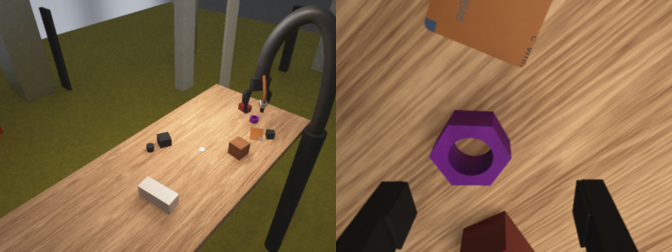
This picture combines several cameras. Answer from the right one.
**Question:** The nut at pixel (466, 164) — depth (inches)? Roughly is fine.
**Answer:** 6 in

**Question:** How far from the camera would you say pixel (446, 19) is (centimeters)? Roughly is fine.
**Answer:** 12 cm

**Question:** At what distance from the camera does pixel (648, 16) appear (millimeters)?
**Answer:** 123 mm

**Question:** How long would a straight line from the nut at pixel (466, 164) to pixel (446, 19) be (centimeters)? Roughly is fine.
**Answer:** 8 cm

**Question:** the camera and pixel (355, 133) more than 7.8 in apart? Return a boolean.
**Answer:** false

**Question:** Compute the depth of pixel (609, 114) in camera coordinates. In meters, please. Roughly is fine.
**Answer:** 0.15 m

